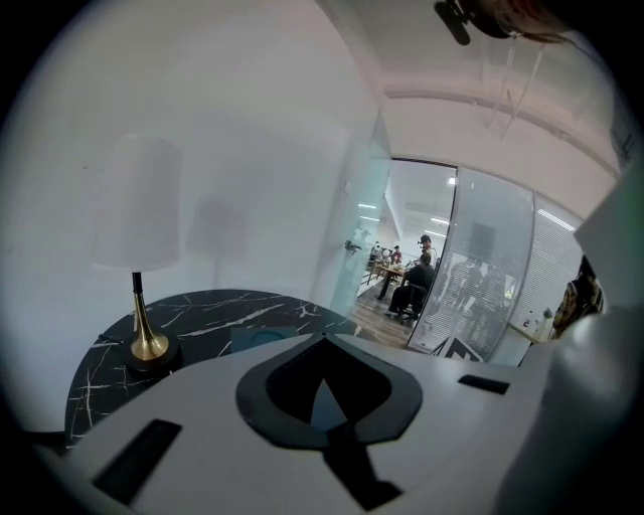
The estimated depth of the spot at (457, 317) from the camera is 1441 mm.
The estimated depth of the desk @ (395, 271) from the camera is 2945 mm.
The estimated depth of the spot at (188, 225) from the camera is 391 mm.
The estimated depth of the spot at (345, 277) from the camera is 1367 mm.
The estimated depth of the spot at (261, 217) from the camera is 617 mm.
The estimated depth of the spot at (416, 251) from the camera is 2709 mm.
